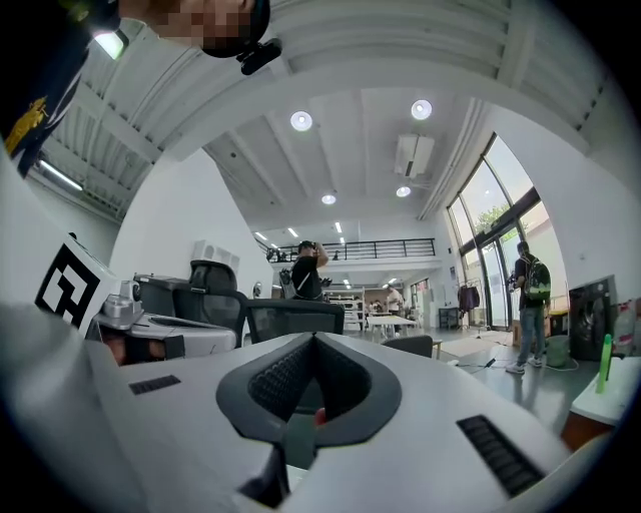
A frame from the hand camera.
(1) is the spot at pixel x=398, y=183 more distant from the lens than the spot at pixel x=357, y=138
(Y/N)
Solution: Y
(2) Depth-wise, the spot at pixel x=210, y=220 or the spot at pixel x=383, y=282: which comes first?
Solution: the spot at pixel x=210, y=220
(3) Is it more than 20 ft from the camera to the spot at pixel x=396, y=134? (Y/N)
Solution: N
